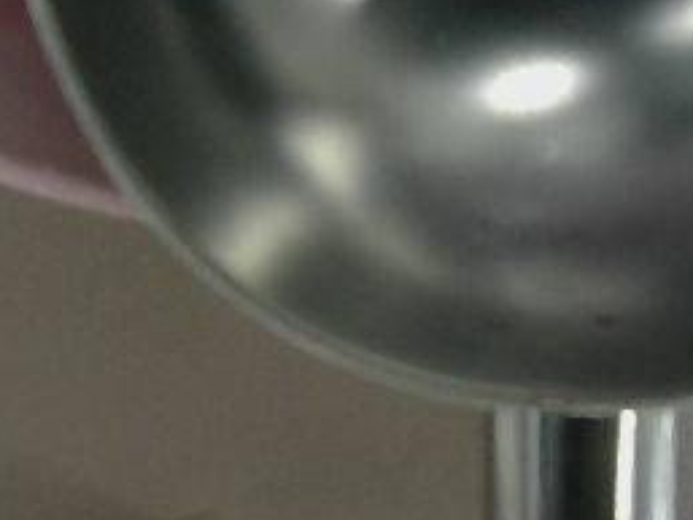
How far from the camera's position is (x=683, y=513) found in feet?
1.17

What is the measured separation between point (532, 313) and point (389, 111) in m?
0.02

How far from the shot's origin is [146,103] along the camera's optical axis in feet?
0.40

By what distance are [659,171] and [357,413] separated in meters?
0.20

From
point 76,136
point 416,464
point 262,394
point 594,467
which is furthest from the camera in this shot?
point 416,464

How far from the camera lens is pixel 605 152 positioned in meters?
0.12

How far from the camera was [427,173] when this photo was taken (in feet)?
0.40

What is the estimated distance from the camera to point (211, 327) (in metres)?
0.29

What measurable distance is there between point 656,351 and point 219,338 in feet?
0.61

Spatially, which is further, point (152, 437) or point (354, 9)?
point (152, 437)

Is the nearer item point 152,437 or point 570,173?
point 570,173

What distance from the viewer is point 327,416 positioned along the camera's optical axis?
312mm

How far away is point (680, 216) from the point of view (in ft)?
0.39

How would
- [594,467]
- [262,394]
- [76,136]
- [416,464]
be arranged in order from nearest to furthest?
[594,467]
[76,136]
[262,394]
[416,464]

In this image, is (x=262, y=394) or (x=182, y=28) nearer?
(x=182, y=28)

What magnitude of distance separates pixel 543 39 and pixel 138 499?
0.23 metres

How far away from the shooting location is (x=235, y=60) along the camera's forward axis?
12.3 centimetres

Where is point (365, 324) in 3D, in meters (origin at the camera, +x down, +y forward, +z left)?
(0.006, 0.118, -0.002)

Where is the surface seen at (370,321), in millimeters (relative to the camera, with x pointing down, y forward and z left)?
(6, 118, -2)

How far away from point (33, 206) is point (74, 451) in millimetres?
77

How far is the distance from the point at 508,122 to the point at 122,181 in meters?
0.04

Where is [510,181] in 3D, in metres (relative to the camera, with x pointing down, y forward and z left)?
(-0.008, 0.120, -0.016)

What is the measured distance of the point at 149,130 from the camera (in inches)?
4.84
